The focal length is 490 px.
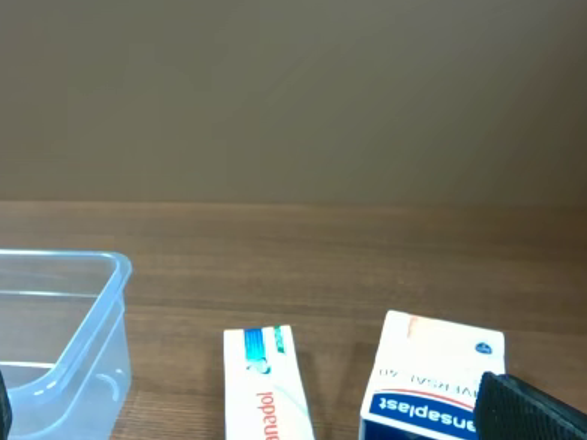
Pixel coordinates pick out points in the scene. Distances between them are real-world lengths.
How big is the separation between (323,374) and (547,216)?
39.5 cm

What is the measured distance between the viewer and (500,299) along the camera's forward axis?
45.4 cm

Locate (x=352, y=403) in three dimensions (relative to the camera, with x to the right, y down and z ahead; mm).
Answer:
(40, 126, 340)

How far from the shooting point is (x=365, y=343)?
396 mm

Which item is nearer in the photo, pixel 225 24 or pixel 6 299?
pixel 6 299

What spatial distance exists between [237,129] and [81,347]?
40.2cm

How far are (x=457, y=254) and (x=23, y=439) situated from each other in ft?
1.422

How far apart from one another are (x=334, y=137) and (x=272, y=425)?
38.3cm

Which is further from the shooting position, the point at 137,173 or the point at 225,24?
the point at 137,173

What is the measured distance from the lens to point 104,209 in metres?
0.623

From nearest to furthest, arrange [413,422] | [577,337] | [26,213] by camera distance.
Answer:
[413,422]
[577,337]
[26,213]

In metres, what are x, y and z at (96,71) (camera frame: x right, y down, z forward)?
(-0.237, -0.179, 0.565)

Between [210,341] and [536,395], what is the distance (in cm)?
33.5

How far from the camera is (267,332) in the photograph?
1.226ft

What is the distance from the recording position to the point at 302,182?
62.6 centimetres

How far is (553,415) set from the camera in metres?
0.078

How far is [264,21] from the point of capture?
53.9 centimetres

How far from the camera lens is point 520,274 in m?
0.494

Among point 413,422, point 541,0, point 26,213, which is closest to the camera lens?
point 413,422

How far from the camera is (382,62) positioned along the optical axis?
1.830 ft

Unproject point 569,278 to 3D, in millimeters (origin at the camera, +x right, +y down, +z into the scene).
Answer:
(264, 56, 487)

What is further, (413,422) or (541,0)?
(541,0)

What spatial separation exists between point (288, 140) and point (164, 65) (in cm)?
17.3
